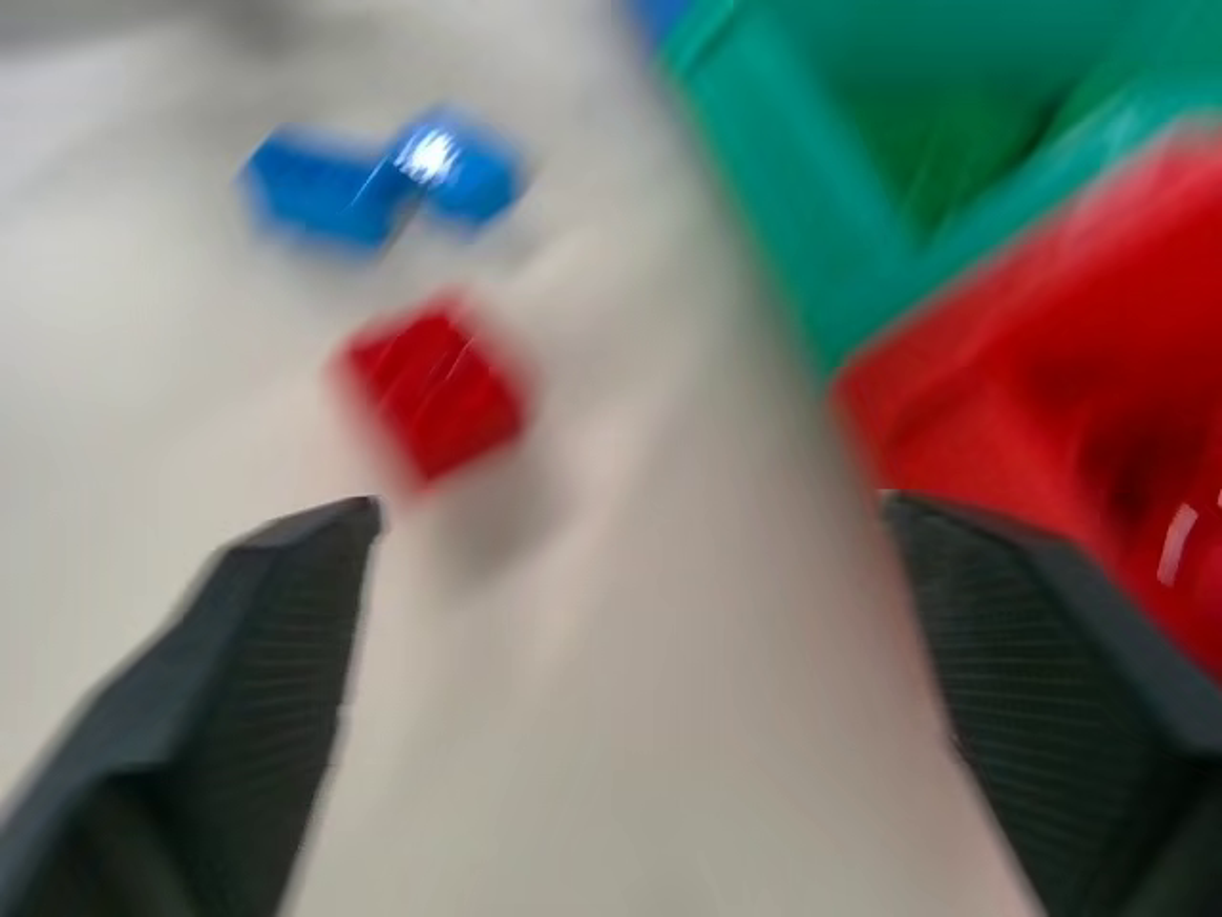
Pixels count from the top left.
Operator: What would you say the width of the red block near [426, 373] is in cm? Digits only.
Robot: 3
Operator: Is it the red block near [426, 373] or the blue block near [464, 170] that's farther from the camera?
Robot: blue block
